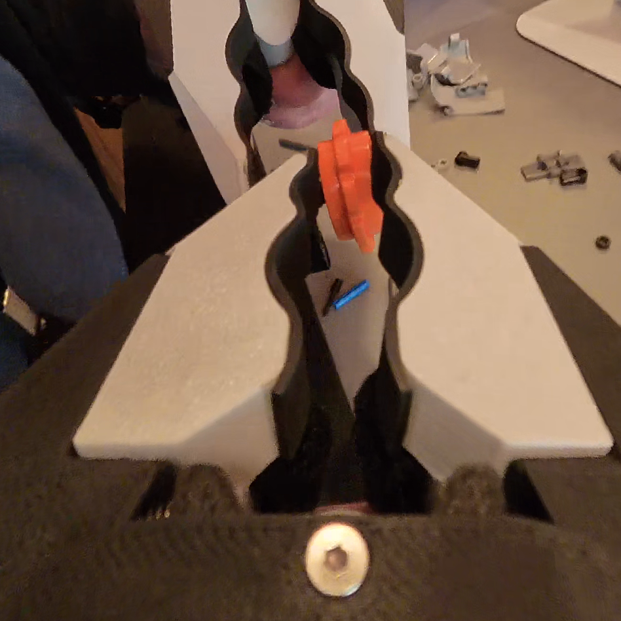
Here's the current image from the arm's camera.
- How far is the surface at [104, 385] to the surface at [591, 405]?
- ~0.063 m
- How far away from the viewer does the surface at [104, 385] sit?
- ~0.075 m
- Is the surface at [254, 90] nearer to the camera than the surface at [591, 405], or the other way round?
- the surface at [591, 405]
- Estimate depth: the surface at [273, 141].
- ~0.398 m
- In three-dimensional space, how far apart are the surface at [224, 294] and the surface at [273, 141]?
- ~0.338 m
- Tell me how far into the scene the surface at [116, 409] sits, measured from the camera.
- ~0.073 m
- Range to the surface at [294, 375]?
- ~0.075 m
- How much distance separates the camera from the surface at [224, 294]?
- ~0.086 m
